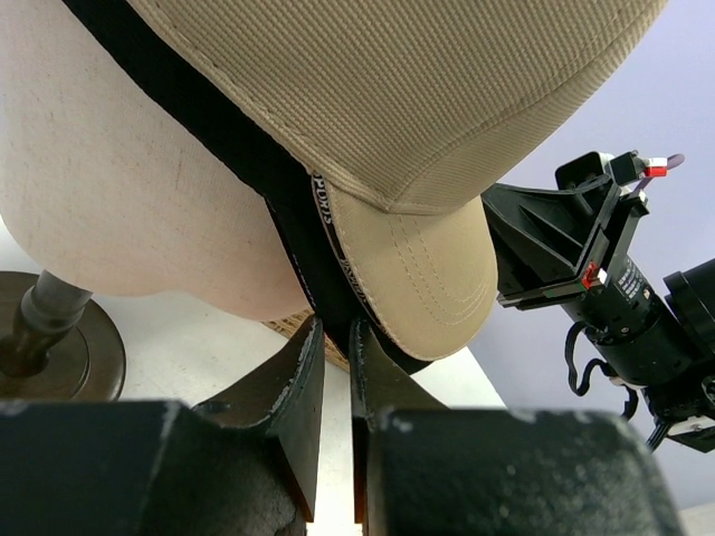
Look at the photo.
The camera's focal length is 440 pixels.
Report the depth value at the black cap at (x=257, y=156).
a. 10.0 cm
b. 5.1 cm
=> a. 10.0 cm
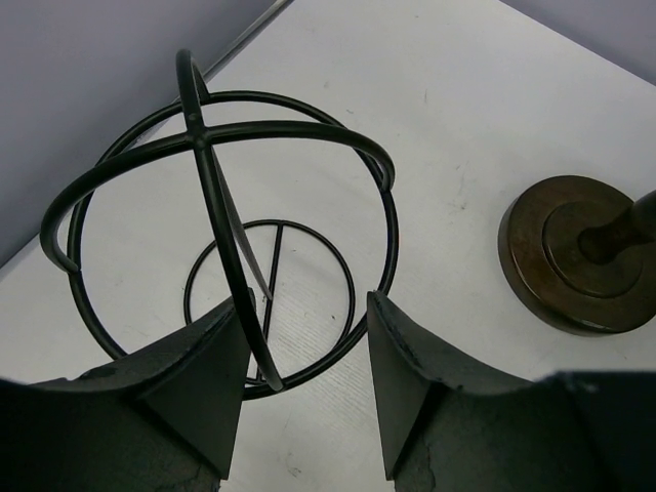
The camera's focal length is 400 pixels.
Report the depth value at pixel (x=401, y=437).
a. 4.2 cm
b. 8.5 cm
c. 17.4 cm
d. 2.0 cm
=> b. 8.5 cm
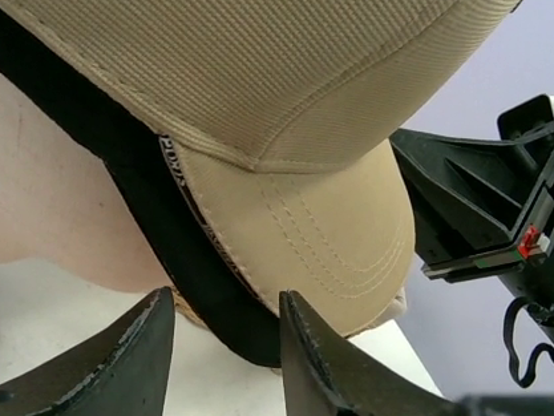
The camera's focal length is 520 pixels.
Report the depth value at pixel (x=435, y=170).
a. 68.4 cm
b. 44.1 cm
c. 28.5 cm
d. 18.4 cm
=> c. 28.5 cm
